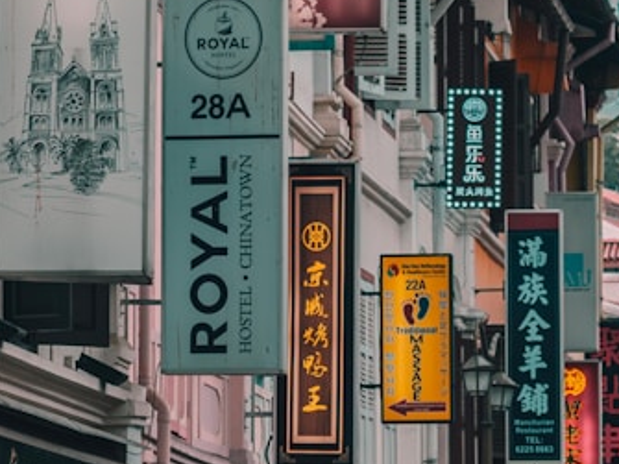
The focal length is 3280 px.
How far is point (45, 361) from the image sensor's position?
18016mm

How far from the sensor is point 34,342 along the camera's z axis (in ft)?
58.2

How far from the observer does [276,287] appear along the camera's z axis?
18.6 m

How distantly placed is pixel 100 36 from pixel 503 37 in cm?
2420

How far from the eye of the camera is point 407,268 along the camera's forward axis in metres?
28.7

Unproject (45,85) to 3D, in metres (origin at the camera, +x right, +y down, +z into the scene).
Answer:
(-1.29, -0.71, 16.05)

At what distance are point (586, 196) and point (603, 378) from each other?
293 centimetres

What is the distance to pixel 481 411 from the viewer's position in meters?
33.6

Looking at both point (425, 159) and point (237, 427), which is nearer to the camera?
point (237, 427)

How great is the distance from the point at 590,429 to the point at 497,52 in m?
4.91

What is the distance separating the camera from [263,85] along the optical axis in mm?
18540

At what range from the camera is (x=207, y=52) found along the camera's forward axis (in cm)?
1860

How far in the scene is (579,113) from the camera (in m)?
46.5

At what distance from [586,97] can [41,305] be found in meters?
31.1

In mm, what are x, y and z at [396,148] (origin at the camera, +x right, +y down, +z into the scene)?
(848, -812, 32002)

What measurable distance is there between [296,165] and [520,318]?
11433 millimetres

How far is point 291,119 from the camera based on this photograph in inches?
985

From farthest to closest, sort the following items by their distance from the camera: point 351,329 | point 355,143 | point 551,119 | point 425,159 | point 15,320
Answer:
point 551,119 → point 425,159 → point 355,143 → point 351,329 → point 15,320

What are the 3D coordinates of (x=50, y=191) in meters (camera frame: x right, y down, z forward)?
(-1.25, -0.20, 15.94)

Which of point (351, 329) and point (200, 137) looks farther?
point (351, 329)

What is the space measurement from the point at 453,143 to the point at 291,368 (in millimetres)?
11530

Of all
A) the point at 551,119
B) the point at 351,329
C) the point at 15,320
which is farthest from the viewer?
the point at 551,119

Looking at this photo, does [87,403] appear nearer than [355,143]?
Yes
